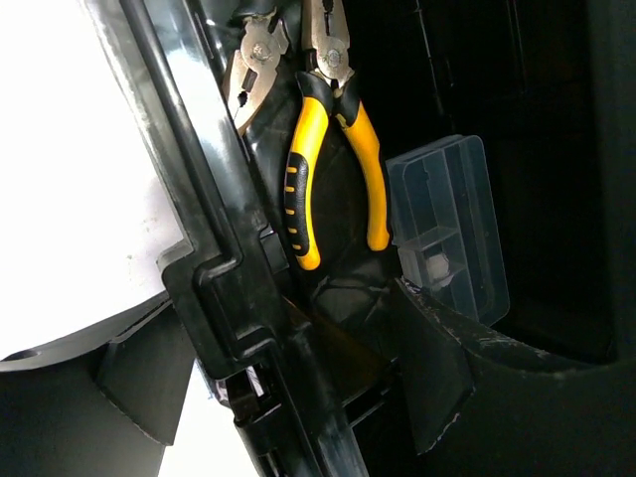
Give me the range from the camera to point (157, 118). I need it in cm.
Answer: 8.3
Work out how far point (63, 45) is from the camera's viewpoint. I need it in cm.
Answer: 15.5
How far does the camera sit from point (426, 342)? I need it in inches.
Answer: 4.0
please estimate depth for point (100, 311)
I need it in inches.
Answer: 6.8
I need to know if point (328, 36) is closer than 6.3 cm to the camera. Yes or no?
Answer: no
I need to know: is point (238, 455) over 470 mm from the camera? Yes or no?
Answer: no
